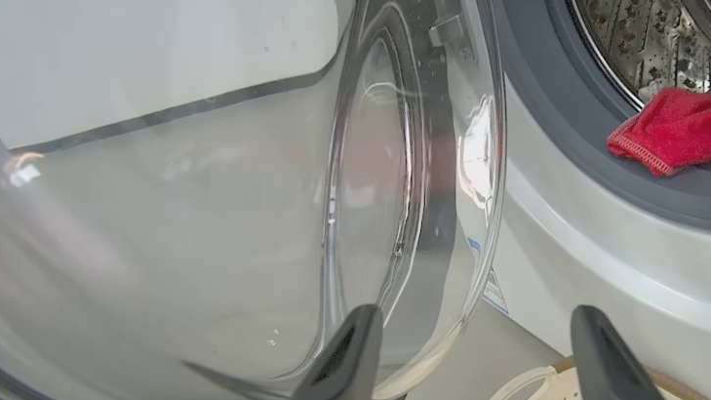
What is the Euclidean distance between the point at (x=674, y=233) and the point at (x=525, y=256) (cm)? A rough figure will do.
approximately 19 cm

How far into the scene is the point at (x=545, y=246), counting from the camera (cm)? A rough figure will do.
approximately 44 cm

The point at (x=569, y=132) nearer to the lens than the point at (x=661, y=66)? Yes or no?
yes

